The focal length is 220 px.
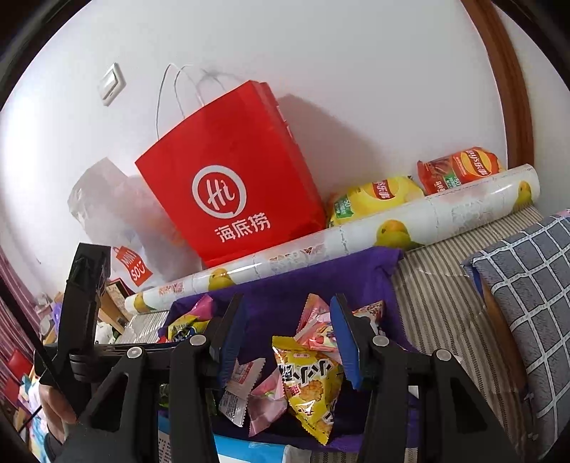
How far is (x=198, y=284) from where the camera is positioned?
1.070ft

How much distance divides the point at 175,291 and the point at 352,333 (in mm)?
350

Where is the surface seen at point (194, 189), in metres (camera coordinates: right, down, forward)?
(-0.139, -0.077, 0.292)

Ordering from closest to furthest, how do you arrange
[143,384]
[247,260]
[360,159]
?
[143,384] → [247,260] → [360,159]

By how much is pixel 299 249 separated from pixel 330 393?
180 millimetres

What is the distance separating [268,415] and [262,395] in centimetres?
2.2

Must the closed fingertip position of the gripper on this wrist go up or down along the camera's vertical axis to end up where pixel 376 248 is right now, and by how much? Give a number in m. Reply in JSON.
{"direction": "up", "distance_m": 0.029}

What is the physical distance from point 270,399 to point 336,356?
61 millimetres

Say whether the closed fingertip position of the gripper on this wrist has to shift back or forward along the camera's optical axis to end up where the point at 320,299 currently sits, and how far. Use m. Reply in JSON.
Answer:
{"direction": "forward", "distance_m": 0.082}

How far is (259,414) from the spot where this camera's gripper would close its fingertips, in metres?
0.106

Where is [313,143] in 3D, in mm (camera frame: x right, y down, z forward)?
(41, -172, 354)

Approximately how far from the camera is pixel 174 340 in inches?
8.78

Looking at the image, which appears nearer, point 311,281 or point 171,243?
point 311,281

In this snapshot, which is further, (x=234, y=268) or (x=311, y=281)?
(x=234, y=268)

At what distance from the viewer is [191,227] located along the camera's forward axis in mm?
338

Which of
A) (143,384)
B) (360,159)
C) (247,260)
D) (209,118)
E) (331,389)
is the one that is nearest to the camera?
(143,384)

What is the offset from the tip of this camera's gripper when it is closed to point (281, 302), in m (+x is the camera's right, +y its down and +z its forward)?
(-0.011, 0.044, 0.156)

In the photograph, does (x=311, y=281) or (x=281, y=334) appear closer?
(x=281, y=334)

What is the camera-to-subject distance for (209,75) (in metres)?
0.288

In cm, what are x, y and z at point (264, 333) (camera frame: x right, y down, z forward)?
(-3.2, 11.6, 25.8)

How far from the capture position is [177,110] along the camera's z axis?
32.6 cm

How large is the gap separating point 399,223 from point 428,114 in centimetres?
24.5

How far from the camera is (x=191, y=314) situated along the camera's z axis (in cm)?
26.3

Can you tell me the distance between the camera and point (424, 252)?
0.832 ft

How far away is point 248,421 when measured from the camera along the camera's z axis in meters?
0.139

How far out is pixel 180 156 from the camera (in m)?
0.263
